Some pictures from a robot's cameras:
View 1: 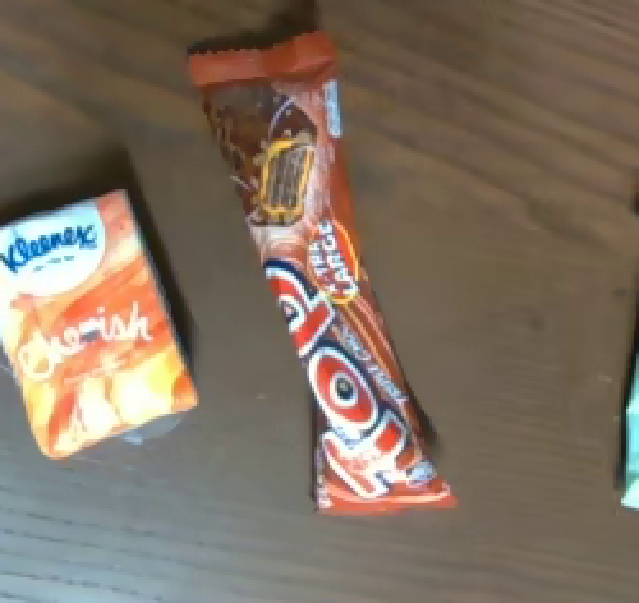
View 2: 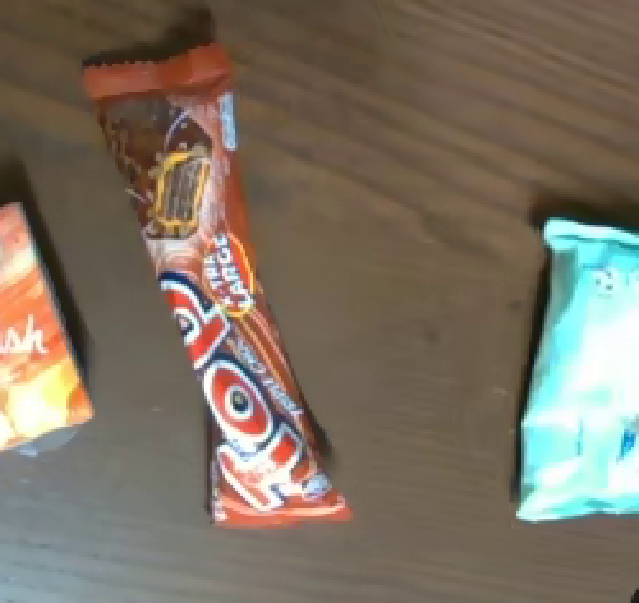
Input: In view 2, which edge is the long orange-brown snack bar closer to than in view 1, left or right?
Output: left
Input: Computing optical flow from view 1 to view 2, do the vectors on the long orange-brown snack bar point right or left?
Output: left
